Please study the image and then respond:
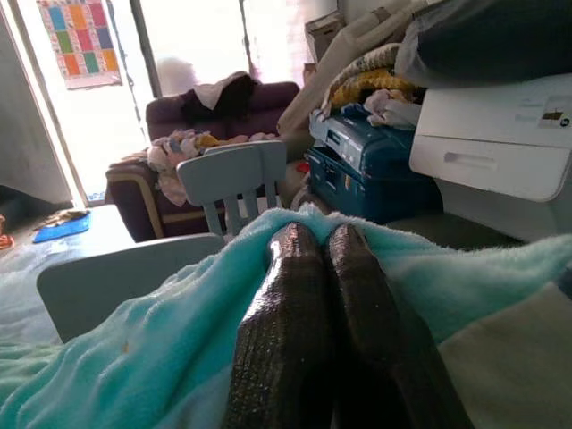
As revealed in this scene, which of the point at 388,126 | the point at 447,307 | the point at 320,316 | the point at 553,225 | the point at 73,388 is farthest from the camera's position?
the point at 388,126

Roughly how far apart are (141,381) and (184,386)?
0.034ft

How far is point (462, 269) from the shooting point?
87mm

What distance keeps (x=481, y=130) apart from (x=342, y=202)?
492mm

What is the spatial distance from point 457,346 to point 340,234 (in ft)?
0.116

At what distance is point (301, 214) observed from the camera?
112 mm

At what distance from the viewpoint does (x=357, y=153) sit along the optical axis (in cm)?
99.5

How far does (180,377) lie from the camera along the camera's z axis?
8.6 cm

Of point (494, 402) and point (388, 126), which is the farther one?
point (388, 126)

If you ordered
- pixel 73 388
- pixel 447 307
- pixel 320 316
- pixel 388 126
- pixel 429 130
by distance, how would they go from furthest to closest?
pixel 388 126
pixel 429 130
pixel 73 388
pixel 447 307
pixel 320 316

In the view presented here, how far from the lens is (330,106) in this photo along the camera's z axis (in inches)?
51.38

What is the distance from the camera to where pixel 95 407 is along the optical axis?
8.9cm

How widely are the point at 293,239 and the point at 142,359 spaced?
0.049 m

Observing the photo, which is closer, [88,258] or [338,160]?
[88,258]

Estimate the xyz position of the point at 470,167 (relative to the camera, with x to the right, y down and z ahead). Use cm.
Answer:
(37.3, -9.0, 72.8)

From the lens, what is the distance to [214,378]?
8.6 centimetres

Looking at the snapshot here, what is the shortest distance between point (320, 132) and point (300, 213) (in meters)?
1.250

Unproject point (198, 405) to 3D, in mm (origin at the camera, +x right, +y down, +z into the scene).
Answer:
(-19, 44, 82)

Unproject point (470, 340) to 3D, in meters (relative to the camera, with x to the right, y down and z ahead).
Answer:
(0.039, 0.027, 0.077)

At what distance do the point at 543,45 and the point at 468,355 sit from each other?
64.0cm

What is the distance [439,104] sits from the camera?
2.712 ft

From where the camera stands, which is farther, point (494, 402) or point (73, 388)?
point (73, 388)

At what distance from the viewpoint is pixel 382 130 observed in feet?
3.421
